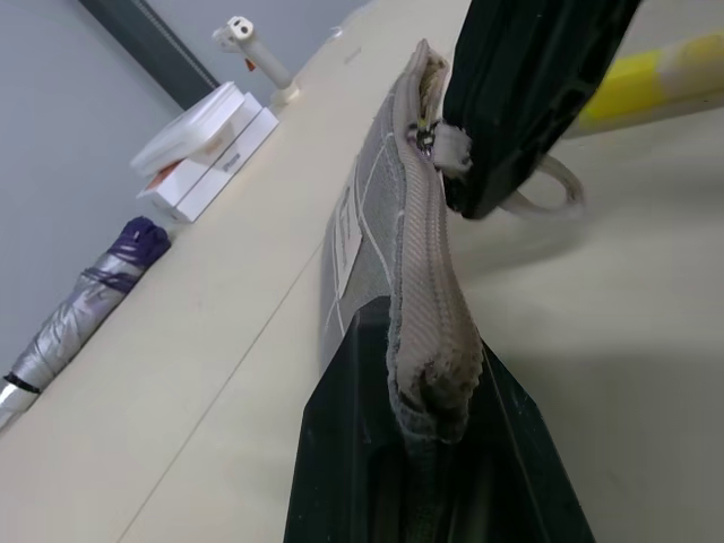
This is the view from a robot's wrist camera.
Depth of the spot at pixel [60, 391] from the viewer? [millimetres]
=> About 430 mm.
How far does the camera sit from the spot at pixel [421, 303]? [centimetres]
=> Estimated at 6.5 cm.
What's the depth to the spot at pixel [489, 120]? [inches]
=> Around 3.9 in.
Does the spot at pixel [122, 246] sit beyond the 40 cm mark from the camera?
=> yes
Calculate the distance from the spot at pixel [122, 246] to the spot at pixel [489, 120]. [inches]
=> Just about 19.9 in.
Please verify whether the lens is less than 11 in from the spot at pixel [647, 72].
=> yes
